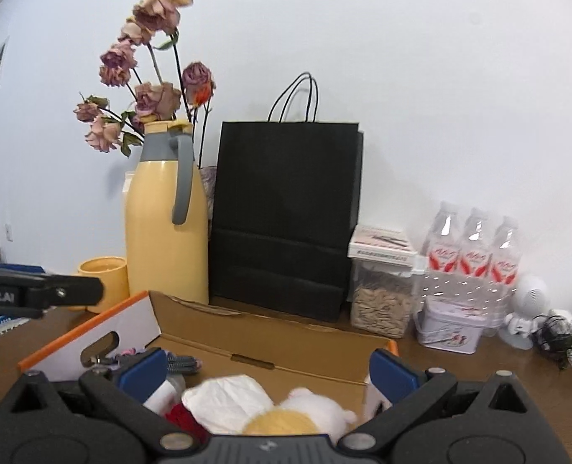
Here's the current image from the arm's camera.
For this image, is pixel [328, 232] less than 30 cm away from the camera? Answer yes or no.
No
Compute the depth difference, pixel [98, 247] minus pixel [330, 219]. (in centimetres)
37
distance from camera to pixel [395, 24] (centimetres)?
50
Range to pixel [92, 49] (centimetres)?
76
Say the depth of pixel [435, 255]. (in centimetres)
50
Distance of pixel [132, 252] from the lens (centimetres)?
45
